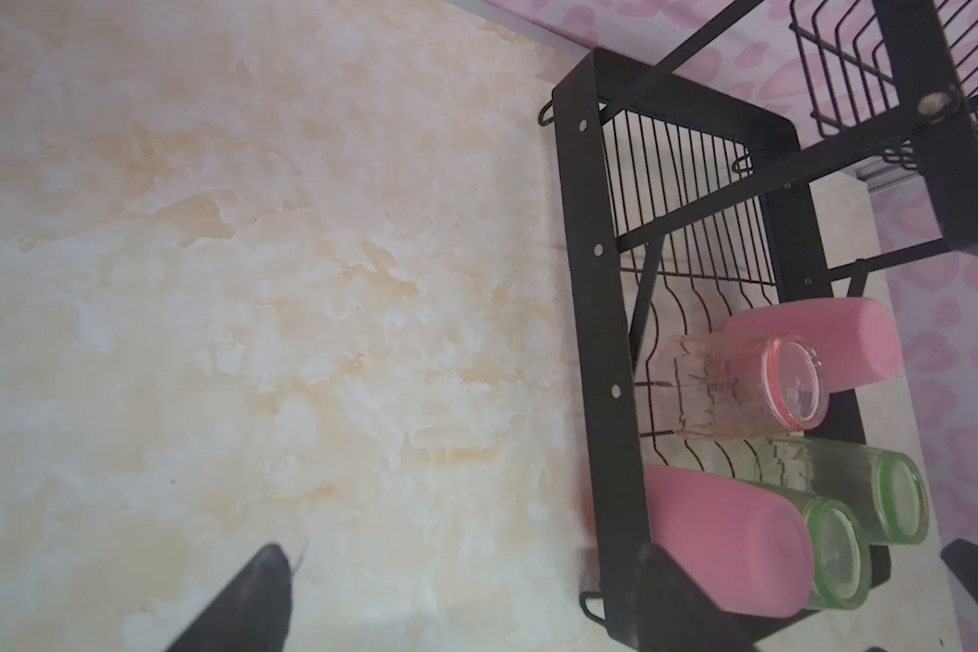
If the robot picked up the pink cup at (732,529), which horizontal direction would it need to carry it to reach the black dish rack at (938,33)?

right

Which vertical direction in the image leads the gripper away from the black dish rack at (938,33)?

down

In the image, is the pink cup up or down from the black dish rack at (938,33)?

down

